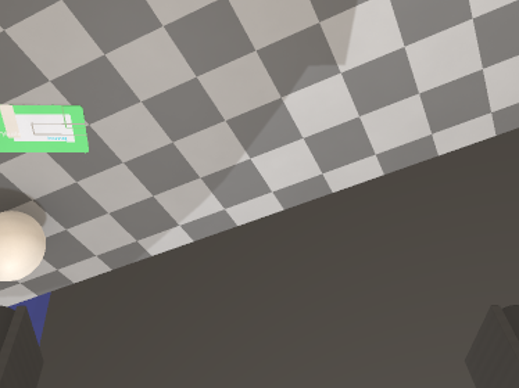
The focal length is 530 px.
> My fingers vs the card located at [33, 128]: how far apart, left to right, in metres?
Left: 0.166 m
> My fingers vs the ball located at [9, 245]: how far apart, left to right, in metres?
Left: 0.197 m
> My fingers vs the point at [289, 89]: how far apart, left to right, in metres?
Right: 0.053 m
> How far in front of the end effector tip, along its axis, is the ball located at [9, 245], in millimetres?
268 mm
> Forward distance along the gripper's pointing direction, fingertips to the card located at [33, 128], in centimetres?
30.9 cm
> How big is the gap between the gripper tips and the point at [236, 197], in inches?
16.2 in
